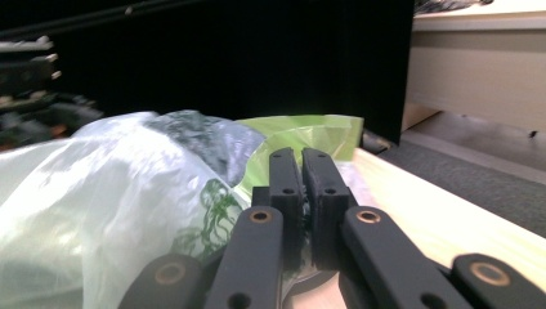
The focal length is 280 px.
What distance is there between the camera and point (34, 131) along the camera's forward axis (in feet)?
0.700

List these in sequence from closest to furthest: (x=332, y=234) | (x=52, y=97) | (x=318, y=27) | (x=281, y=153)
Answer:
(x=332, y=234), (x=281, y=153), (x=52, y=97), (x=318, y=27)

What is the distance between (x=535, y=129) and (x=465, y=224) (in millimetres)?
1231

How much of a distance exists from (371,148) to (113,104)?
147.3cm

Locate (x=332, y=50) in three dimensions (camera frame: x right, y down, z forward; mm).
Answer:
(353, -599, 1627)

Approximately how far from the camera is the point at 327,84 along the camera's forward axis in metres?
1.731

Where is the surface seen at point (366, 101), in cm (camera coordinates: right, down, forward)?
(53.8, -30.1, 159.8)

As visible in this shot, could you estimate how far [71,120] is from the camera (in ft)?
0.897

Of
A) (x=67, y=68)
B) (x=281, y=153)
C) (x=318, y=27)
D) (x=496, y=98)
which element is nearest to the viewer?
(x=281, y=153)

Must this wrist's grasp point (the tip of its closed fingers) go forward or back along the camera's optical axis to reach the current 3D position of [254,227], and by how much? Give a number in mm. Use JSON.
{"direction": "back", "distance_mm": 47}

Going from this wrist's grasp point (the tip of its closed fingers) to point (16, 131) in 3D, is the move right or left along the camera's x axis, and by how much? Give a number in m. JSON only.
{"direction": "left", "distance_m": 0.217}

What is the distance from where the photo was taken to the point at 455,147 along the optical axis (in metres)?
1.644

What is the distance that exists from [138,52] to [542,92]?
1.670 m

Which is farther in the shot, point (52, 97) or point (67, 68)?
point (67, 68)

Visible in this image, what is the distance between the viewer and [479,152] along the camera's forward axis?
5.119 ft

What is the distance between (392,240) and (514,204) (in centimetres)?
156.1

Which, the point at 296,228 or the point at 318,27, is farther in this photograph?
the point at 318,27

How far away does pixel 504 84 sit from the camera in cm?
126.0

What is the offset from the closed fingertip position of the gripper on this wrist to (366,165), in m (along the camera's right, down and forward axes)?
(0.187, 0.018, 0.469)

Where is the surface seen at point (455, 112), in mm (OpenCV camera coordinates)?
(997, -224, 1514)

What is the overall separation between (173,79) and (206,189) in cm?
126.2

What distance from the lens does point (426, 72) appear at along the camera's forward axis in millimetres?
1555

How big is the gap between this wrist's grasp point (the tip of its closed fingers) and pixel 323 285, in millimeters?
315

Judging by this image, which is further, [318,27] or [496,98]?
[318,27]

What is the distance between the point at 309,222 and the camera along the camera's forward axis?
84 millimetres

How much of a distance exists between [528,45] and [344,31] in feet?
2.551

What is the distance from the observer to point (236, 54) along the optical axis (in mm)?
1358
